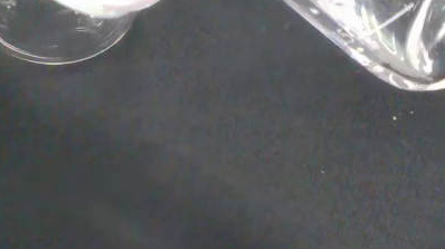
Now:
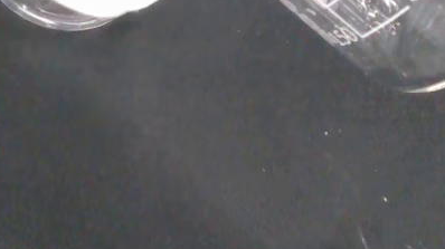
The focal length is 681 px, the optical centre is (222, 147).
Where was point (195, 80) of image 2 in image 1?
[219, 88]
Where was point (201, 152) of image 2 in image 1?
[239, 162]
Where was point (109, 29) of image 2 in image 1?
[115, 53]
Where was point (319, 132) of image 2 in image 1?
[384, 118]
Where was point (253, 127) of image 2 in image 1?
[298, 126]
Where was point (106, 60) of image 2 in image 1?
[116, 84]
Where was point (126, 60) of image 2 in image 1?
[138, 81]
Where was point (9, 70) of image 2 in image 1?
[12, 112]
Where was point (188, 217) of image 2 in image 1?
[235, 236]
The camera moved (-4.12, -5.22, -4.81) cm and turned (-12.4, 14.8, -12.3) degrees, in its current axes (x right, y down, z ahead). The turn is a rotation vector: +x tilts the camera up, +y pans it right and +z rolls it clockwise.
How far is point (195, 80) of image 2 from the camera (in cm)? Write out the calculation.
Match in image 1: (219, 88)
Lens distortion: small
With the camera's turn undone = (219, 88) rotated by (12.4, -14.8, 12.3) degrees = (66, -89)
Shift in y = -89 − 80 = -169 px
Pixels from centre = -89 − 147 = -236 px
Depth = (focal length × move down − pixels from centre × move ahead) / shift = (681 × (-5.22) − (-236) × (-4.81)) / (-169) = (-3554.82 − 1135.16) / (-169) = -4689.98 / (-169) = 27.8 cm
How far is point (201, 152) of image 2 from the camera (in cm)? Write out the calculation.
Match in image 1: (239, 162)
Lens distortion: small
With the camera's turn undone = (239, 162) rotated by (12.4, -14.8, 12.3) degrees = (72, -5)
Shift in y = -5 − 152 = -157 px
Pixels from centre = -5 − 147 = -152 px
Depth = (focal length × move down − pixels from centre × move ahead) / shift = (681 × (-5.22) − (-152) × (-4.81)) / (-157) = (-3554.82 − 731.12) / (-157) = -4285.94 / (-157) = 27.3 cm
